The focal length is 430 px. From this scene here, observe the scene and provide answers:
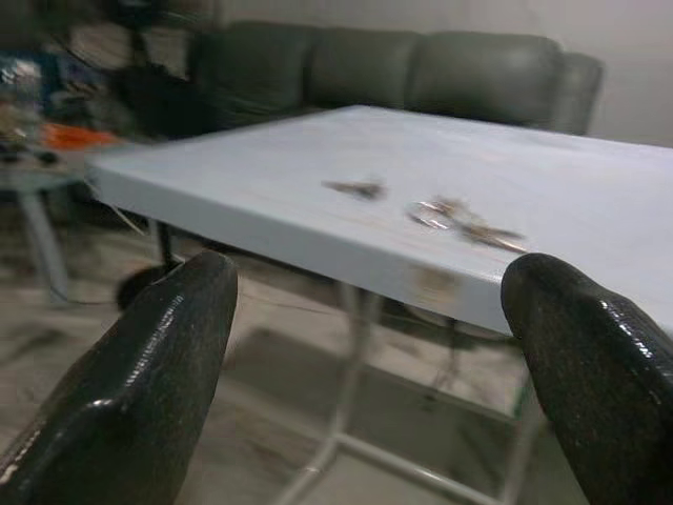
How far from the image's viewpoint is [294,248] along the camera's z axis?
0.355 metres

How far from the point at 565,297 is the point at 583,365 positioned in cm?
1.3

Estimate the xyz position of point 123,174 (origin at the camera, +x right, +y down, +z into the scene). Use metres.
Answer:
(-0.211, -0.068, 0.419)

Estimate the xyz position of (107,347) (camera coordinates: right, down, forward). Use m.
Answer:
(-0.034, 0.015, 0.062)

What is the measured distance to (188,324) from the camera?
71mm

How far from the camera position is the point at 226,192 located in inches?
16.25

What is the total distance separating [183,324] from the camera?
69 mm

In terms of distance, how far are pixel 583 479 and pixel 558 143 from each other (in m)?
0.822

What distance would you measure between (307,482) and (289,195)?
2.088 ft

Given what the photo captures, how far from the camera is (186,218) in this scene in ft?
1.291

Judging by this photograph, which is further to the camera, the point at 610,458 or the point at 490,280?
the point at 490,280

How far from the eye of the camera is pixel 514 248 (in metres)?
0.351

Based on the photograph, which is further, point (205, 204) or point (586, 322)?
point (205, 204)

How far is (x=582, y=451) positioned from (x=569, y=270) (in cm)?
3.3

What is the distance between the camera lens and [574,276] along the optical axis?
0.276ft

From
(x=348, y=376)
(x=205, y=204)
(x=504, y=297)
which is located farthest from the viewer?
(x=348, y=376)

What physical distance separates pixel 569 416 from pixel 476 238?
0.303 metres

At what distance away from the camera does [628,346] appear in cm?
6.4

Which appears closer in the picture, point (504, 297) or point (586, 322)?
point (586, 322)

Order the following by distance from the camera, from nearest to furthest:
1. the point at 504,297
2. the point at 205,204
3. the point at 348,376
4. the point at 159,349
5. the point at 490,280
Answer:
1. the point at 159,349
2. the point at 504,297
3. the point at 490,280
4. the point at 205,204
5. the point at 348,376

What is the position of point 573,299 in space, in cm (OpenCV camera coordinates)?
(4.2, 1.0, 7.7)

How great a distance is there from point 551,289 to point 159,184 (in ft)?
1.279

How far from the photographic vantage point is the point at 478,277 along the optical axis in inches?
11.76
